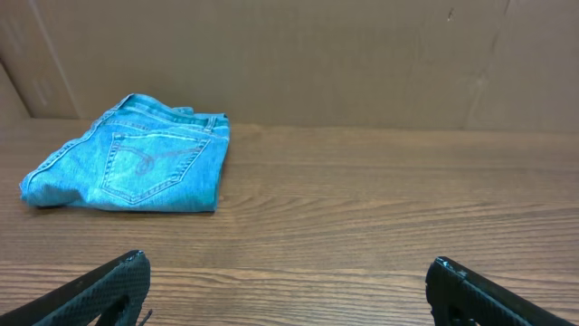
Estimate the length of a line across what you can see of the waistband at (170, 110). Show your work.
Physical span: about 19.4 cm
Edge pixels: (122, 99), (228, 125)
Span in the image = sqrt((228 - 122)^2 + (125 - 99)^2) = 109 px
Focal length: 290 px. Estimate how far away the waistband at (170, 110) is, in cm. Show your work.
Depth = focal length * physical span / span in the image = 290 * 19.4 / 109 = 51.6 cm
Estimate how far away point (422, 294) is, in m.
0.279
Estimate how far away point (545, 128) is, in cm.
63.0
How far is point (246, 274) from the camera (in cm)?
29.4
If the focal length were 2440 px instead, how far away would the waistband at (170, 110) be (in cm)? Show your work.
Depth = focal length * physical span / span in the image = 2440 * 19.4 / 109 = 434.3 cm
